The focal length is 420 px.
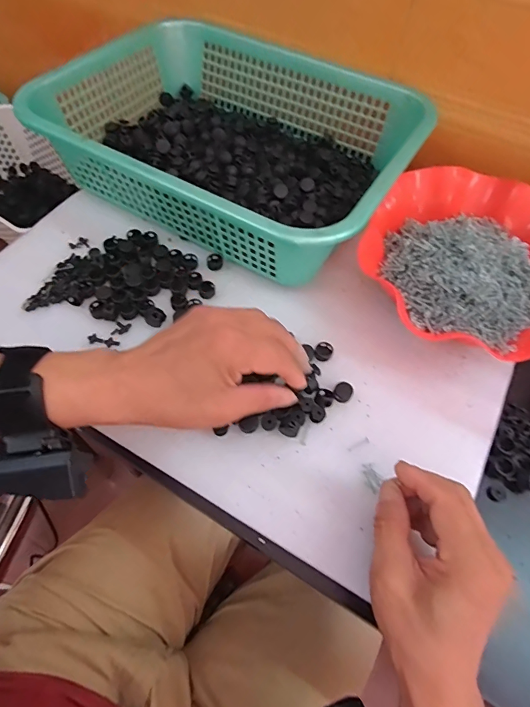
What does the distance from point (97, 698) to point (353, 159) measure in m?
0.63

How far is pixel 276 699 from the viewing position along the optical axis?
378 millimetres

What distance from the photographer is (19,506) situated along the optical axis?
2.495 ft

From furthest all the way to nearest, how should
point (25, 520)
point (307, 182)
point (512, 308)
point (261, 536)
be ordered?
point (25, 520)
point (307, 182)
point (512, 308)
point (261, 536)

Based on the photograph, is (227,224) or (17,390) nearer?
(17,390)

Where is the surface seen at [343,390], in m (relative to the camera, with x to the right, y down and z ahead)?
(0.071, 0.033, 0.380)

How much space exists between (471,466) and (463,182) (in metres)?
0.31

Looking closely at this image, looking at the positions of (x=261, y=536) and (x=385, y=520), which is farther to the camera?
(x=261, y=536)

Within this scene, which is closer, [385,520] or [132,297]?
[385,520]

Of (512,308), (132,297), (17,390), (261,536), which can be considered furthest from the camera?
(132,297)

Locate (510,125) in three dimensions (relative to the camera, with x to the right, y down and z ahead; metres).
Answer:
(0.313, -0.291, 0.539)

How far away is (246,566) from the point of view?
0.57 m

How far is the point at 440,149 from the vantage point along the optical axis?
57.2cm

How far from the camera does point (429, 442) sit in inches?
14.37

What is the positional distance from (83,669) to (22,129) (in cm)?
91.6

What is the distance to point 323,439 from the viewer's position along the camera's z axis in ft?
1.19

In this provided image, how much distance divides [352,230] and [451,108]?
0.33 meters

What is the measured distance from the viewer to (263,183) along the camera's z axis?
48.2cm

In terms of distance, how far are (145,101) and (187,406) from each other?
50.1cm

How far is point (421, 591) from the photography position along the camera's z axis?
250mm

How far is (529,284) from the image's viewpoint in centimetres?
38.9

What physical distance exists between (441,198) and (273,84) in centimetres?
27.8

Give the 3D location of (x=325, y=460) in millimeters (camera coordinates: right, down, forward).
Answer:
(50, 89, 352)
